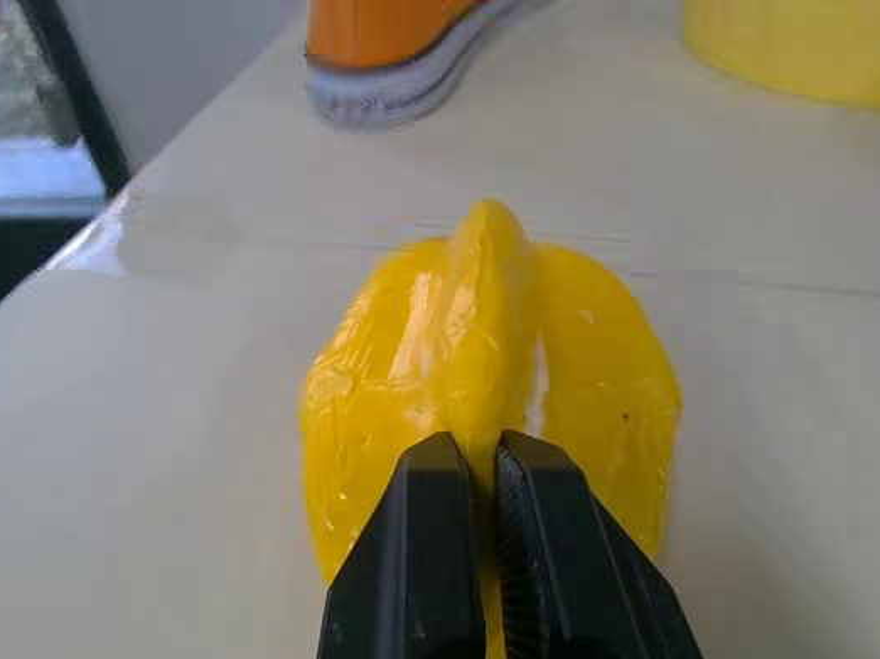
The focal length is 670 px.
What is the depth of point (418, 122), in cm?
32.8
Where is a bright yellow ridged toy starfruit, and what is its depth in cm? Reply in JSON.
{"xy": [479, 332], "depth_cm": 10.1}
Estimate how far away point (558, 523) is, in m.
0.07
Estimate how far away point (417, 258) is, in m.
0.14
